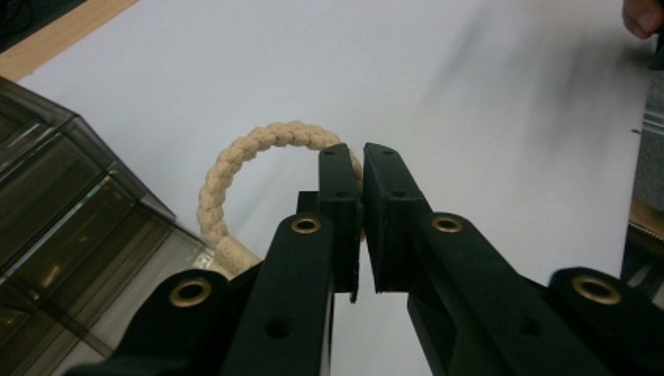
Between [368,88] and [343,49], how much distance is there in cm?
5.9

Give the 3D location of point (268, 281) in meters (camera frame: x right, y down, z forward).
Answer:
(-0.011, 0.016, 0.060)

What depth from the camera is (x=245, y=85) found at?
1.009ft

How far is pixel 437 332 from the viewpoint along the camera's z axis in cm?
7.1

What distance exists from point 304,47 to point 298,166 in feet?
0.466

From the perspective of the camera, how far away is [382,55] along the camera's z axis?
0.319m

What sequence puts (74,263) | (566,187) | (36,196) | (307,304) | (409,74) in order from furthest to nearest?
(409,74)
(566,187)
(74,263)
(36,196)
(307,304)

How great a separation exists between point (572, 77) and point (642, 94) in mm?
53

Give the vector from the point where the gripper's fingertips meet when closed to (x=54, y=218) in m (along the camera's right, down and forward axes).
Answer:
(-0.141, 0.012, 0.048)

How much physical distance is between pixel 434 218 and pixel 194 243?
0.620ft

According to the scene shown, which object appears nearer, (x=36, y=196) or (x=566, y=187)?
(x=36, y=196)

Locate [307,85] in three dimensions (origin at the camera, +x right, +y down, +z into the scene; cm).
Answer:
(-2.2, -9.2, 30.3)

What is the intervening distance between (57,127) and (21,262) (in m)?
0.065

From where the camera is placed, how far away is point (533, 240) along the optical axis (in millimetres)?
217

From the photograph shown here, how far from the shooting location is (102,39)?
0.349 m

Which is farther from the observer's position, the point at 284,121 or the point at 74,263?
the point at 284,121

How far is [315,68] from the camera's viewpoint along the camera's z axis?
0.314 m

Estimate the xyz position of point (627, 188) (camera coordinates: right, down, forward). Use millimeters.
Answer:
(204, 0, 233)

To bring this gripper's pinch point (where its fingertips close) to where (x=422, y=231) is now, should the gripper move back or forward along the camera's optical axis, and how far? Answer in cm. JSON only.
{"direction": "back", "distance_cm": 3.8}

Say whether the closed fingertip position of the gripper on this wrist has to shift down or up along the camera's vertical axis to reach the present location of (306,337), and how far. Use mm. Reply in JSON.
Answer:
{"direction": "down", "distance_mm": 20}

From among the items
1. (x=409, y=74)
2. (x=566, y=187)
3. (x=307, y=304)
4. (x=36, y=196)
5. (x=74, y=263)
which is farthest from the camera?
(x=409, y=74)

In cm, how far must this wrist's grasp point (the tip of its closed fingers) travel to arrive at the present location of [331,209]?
3.0

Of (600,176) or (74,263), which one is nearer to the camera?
(74,263)

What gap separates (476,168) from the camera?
24.8cm

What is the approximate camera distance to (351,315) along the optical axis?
0.655ft

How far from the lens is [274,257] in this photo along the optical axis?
66 mm

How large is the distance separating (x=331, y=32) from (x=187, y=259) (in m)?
0.255
